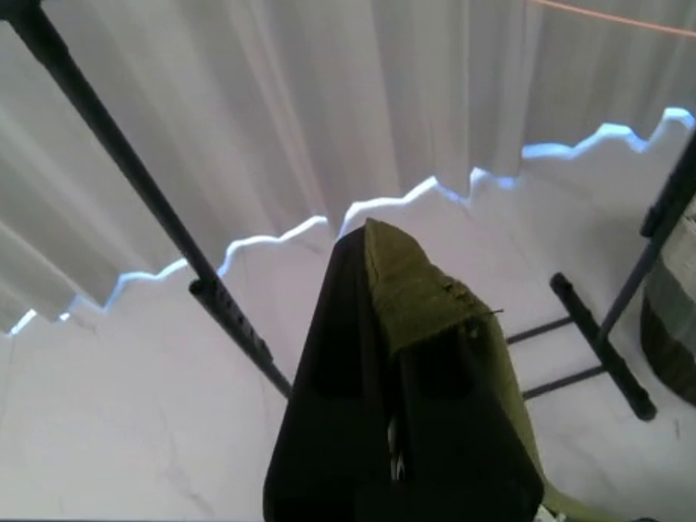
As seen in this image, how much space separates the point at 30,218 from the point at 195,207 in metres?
0.425

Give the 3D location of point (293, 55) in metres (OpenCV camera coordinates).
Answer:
(-0.122, -0.464, 1.090)

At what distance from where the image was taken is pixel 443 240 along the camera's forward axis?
147.6cm

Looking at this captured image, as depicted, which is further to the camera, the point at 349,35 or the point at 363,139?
the point at 363,139

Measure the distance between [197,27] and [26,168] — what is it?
0.550 meters

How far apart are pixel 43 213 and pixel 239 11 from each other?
761mm

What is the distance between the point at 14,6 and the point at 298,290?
1.179m

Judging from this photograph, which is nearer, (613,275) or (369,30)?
(369,30)

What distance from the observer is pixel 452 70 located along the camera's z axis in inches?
47.44

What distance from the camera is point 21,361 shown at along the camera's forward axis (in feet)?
4.834

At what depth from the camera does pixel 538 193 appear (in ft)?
4.972

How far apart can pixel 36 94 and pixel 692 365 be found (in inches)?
57.79

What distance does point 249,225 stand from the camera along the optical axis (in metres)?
1.531

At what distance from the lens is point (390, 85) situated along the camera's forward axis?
122.8 cm

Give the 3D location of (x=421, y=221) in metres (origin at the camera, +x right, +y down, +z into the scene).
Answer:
(0.231, -0.125, 1.532)

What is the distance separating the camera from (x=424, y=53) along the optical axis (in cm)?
118.5

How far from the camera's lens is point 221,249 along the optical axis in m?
1.536

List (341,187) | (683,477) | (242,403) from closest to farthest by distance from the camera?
1. (683,477)
2. (242,403)
3. (341,187)

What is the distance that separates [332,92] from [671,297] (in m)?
0.868

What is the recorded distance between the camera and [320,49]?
3.635 feet

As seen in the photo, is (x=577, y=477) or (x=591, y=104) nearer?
(x=577, y=477)

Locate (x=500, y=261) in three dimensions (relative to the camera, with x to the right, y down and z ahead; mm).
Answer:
(434, 2, 1405)

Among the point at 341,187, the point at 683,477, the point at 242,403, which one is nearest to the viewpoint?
the point at 683,477
